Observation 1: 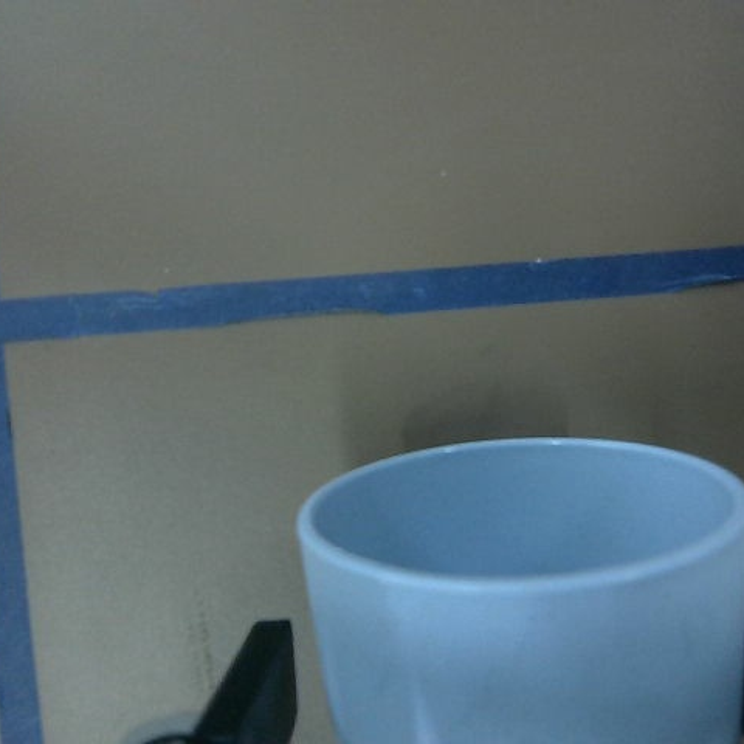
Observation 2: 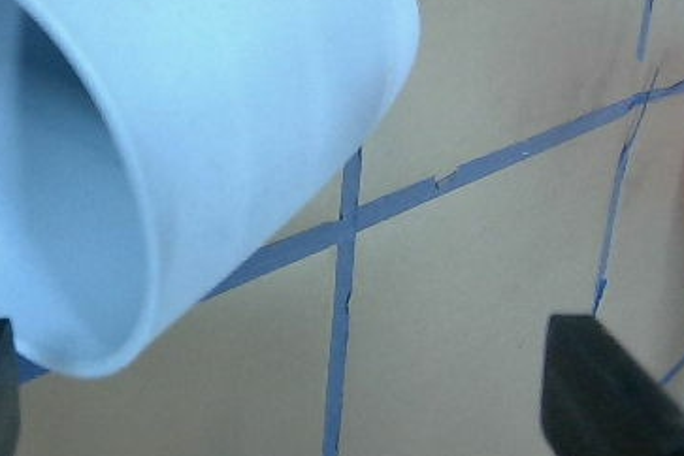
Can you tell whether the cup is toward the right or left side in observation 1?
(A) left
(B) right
B
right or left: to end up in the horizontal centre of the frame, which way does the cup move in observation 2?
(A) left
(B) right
B
